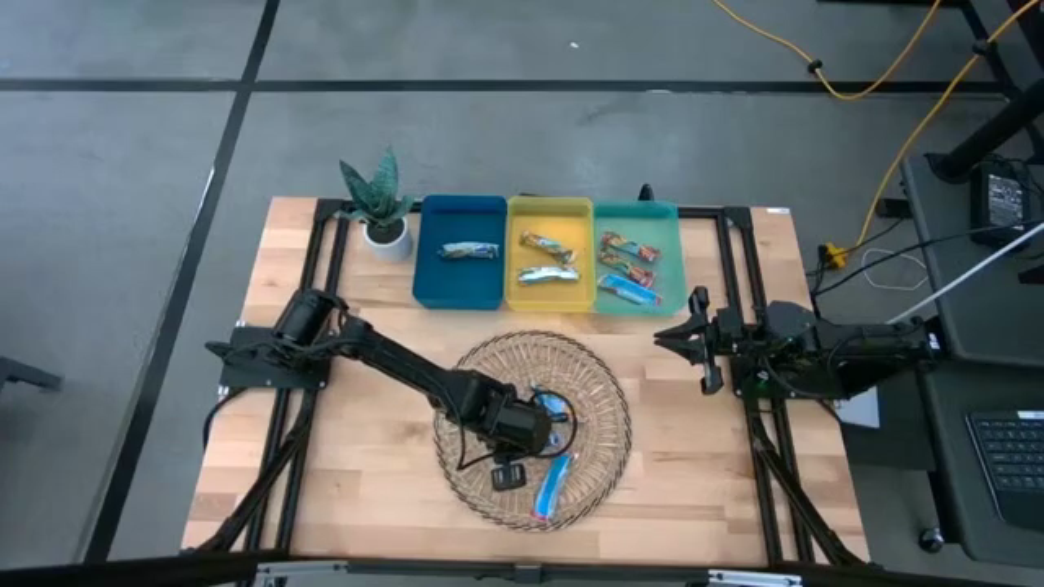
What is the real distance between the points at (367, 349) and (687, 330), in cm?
52.2
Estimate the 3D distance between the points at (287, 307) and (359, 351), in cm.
12.1
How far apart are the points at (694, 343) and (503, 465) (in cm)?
37.3
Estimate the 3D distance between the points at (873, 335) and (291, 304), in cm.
91.7
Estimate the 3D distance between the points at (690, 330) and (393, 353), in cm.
49.5
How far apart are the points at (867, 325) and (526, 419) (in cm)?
60.5
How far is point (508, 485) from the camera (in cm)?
82.8
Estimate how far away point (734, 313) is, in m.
0.814
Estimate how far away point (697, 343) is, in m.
0.855
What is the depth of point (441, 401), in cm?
71.8
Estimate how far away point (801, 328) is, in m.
0.786
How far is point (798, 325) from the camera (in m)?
0.788
